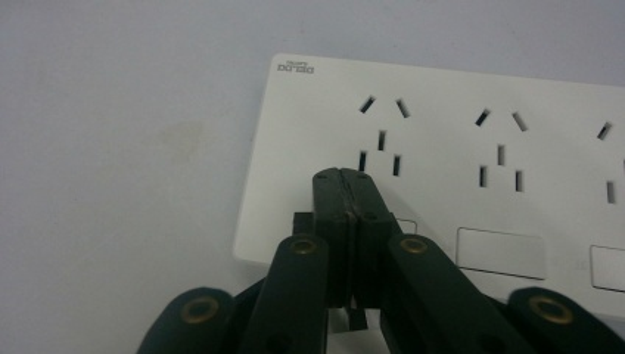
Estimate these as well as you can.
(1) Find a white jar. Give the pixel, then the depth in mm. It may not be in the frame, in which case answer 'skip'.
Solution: skip
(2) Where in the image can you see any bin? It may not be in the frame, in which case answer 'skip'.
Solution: skip
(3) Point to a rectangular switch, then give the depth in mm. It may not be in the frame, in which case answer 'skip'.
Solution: column 501, row 251, 111 mm
